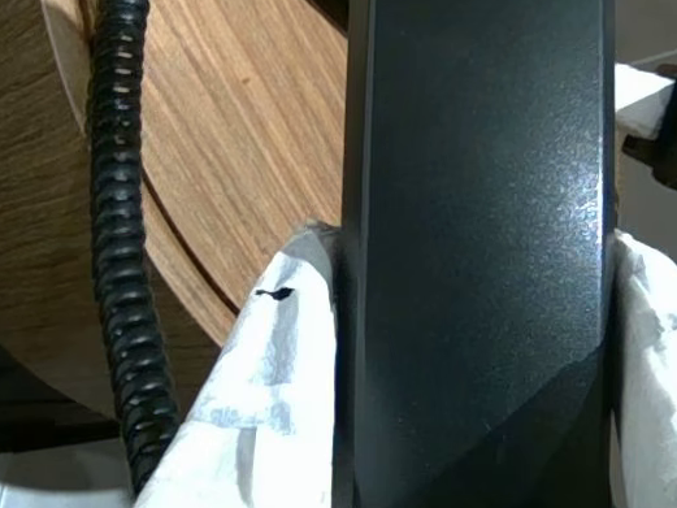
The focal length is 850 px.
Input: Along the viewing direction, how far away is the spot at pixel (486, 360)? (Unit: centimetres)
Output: 9.5 cm
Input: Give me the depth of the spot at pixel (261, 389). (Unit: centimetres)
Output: 7.8 cm
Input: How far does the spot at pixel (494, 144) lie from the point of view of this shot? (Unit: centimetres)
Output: 9.8 cm
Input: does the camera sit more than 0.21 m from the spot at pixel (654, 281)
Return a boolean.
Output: false
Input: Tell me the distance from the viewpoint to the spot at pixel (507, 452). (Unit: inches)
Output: 3.7 in
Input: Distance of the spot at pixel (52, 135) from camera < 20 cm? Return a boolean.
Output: false
